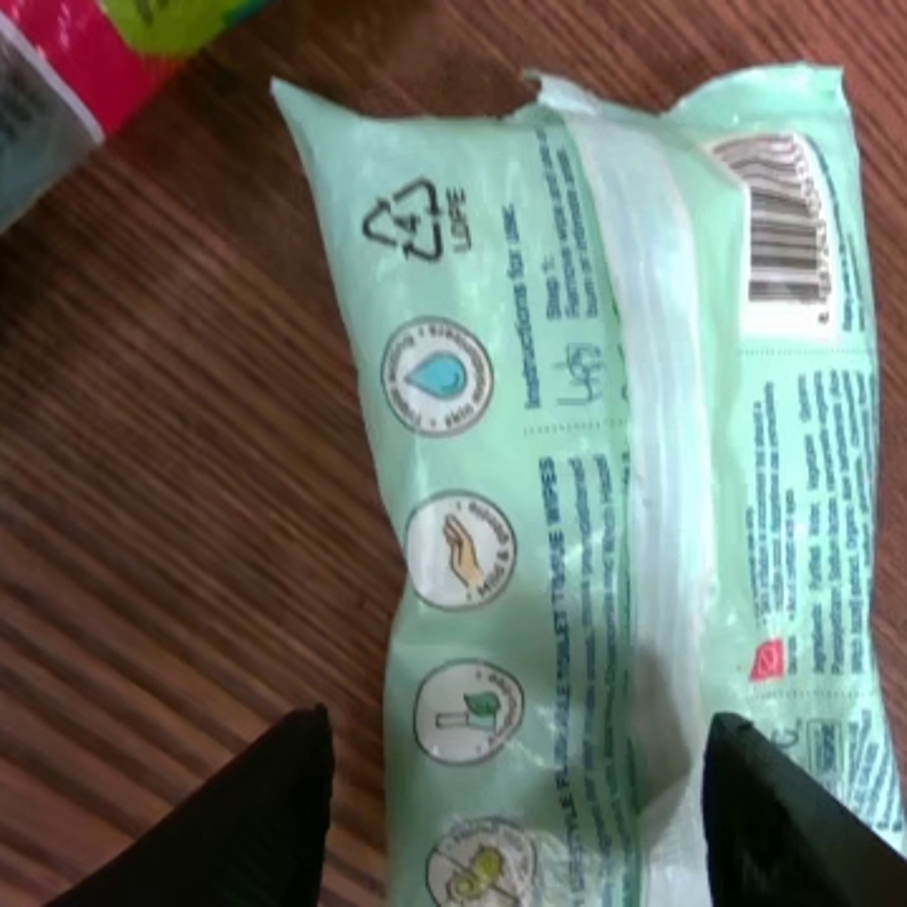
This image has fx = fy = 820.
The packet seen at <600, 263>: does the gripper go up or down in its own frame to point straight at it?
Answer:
Up.
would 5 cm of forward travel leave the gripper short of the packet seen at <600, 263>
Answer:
No.
